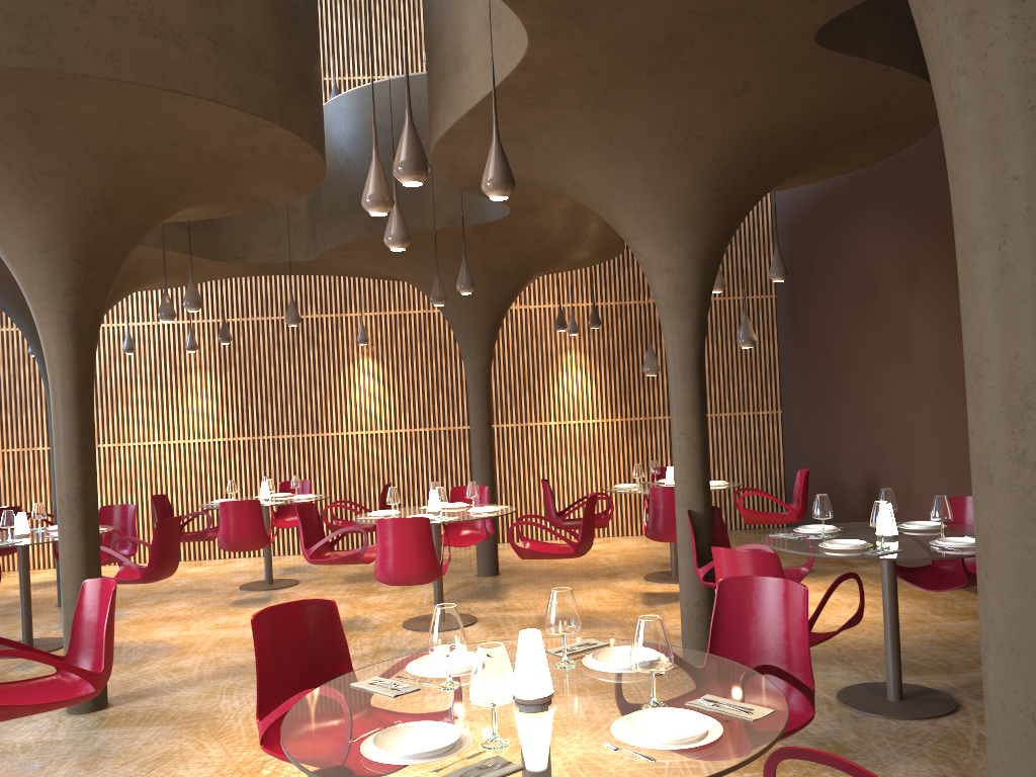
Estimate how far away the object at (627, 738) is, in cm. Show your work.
Opposite edges: (612, 735), (723, 727)
True size ≈ 33.3 cm
Apparent size = sqrt((723 - 612)^2 + (735 - 727)^2) = 111 px
Focal length ≈ 900 px
Depth = focal length * true size / apparent size = 900 * 33.3 / 111 = 270.0 cm
